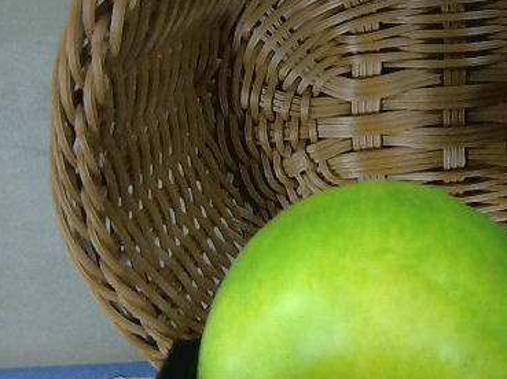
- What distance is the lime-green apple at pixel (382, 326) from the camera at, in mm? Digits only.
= 119
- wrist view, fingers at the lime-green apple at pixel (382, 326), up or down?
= up
